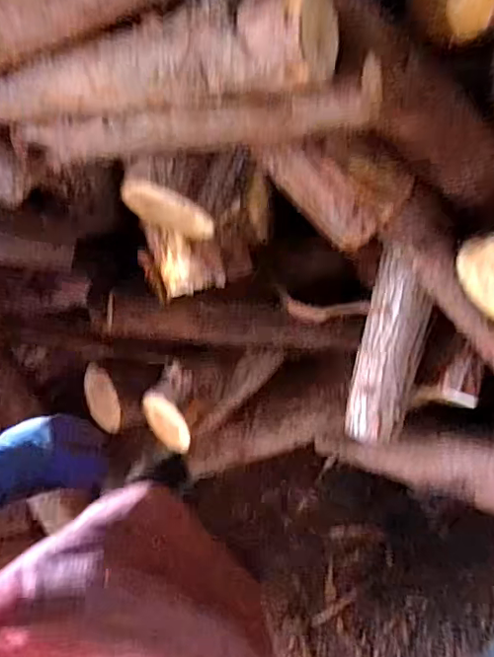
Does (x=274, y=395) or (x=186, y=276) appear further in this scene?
(x=274, y=395)

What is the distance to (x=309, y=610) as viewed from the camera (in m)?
1.282

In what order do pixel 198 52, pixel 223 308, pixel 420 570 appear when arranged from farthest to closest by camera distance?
pixel 420 570 → pixel 223 308 → pixel 198 52

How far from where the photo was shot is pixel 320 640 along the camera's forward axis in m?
1.270

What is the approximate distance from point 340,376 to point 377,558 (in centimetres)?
51.6

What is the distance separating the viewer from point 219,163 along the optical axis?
72.2 centimetres

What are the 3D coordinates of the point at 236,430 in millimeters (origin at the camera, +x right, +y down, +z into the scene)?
(-20, 201, 1084)

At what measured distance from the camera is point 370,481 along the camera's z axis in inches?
51.09

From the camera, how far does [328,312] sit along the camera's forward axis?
1.032 meters

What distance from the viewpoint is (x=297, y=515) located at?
1.301m

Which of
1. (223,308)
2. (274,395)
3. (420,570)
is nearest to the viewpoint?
(223,308)

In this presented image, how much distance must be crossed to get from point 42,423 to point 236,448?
0.647m

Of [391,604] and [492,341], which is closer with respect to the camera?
[492,341]

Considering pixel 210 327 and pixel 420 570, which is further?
pixel 420 570

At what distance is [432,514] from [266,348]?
1.941 ft

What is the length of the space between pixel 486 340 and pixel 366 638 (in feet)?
2.563

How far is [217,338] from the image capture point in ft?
3.287

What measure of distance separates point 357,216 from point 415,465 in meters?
0.666

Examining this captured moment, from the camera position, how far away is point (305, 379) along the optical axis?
3.553 feet

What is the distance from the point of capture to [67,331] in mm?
1161

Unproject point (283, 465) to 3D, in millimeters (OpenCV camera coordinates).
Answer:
(85, 322, 1298)

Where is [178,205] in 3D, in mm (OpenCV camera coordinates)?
(-93, -166, 756)

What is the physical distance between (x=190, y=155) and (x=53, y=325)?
58.6 centimetres
